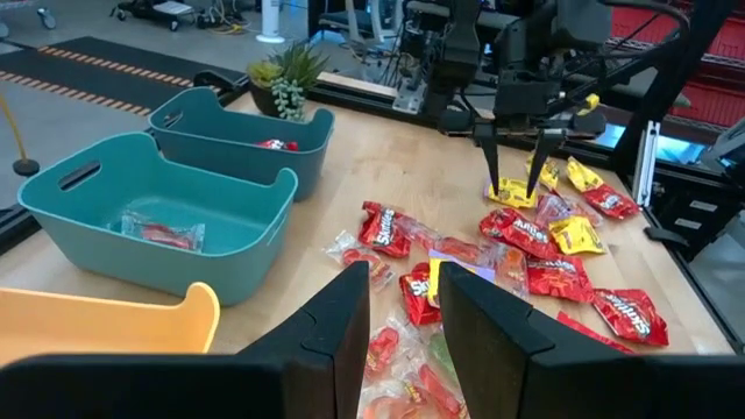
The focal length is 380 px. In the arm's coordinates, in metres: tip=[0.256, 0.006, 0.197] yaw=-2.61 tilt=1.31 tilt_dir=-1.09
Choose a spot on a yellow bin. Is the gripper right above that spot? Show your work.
Yellow bin: pixel (52, 324)
Spot straight below the gripper: below the image
Error right in the image ≈ -0.218 m
Error up in the image ≈ 0.096 m
Image right, in the arm's axes = (cos(yaw), sin(yaw)) = (cos(-2.61), sin(-2.61)) = (-0.862, -0.507)
Image up, in the arm's axes = (-sin(yaw), cos(yaw)) = (0.507, -0.862)
Move = error right × image right + error up × image up = -0.218 × (-0.862, -0.507) + 0.096 × (0.507, -0.862) = (0.237, 0.028) m
Target = tip + move = (0.256, 0.006) + (0.237, 0.028) = (0.493, 0.034) m
Length of the move = √(0.237² + 0.028²) = 0.239 m
Lined up (within 0.02 m)? 0.239 ≥ 0.02, so no
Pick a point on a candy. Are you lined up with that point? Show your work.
Candy: pixel (624, 306)
Spot straight below the gripper: below the image
Error right in the image ≈ 0.291 m
Error up in the image ≈ 0.192 m
Image right, in the arm's axes = (cos(yaw), sin(yaw)) = (cos(-2.61), sin(-2.61)) = (-0.862, -0.507)
Image up, in the arm's axes = (-sin(yaw), cos(yaw)) = (0.507, -0.862)
Move = error right × image right + error up × image up = 0.291 × (-0.862, -0.507) + 0.192 × (0.507, -0.862) = (-0.153, -0.313) m
Target = tip + move = (0.256, 0.006) + (-0.153, -0.313) = (0.103, -0.307) m
Length of the move = √((-0.153)² + (-0.313)²) = 0.348 m
Lined up (within 0.02 m)? 0.348 ≥ 0.02, so no
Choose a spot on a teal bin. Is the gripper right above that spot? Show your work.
Teal bin: pixel (118, 178)
Spot straight below the gripper: below the image
Error right in the image ≈ -0.257 m
Error up in the image ≈ 0.261 m
Image right, in the arm's axes = (cos(yaw), sin(yaw)) = (cos(-2.61), sin(-2.61)) = (-0.862, -0.507)
Image up, in the arm's axes = (-sin(yaw), cos(yaw)) = (0.507, -0.862)
Move = error right × image right + error up × image up = -0.257 × (-0.862, -0.507) + 0.261 × (0.507, -0.862) = (0.354, -0.095) m
Target = tip + move = (0.256, 0.006) + (0.354, -0.095) = (0.610, -0.089) m
Length of the move = √(0.354² + (-0.095)²) = 0.367 m
Lined up (within 0.02 m)? 0.367 ≥ 0.02, so no
